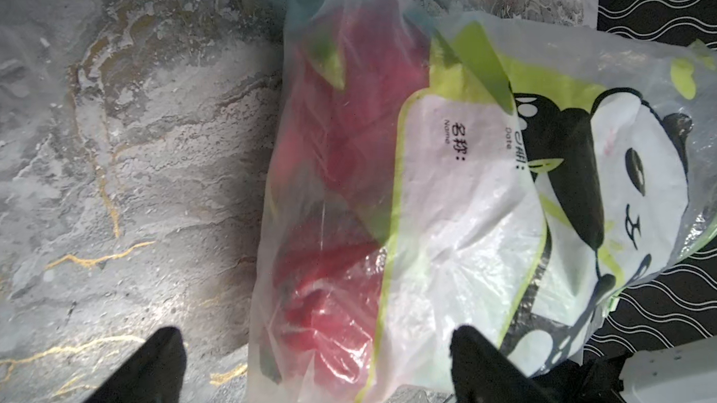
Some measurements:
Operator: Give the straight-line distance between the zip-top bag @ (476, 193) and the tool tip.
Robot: Approx. 0.088 metres.
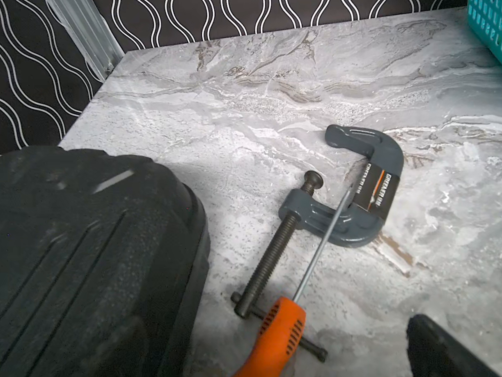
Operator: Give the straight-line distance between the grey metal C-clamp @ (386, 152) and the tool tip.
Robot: Approx. 0.149 metres.
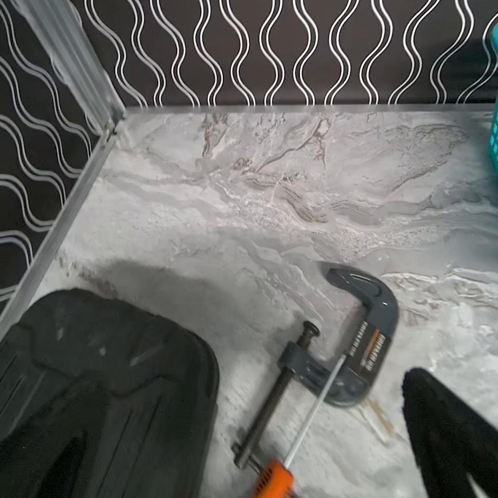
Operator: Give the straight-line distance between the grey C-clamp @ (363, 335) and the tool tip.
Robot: Approx. 0.156 metres.
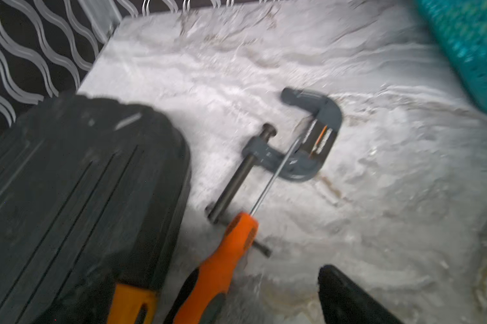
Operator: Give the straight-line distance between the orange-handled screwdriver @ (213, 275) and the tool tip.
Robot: Approx. 0.039 metres.
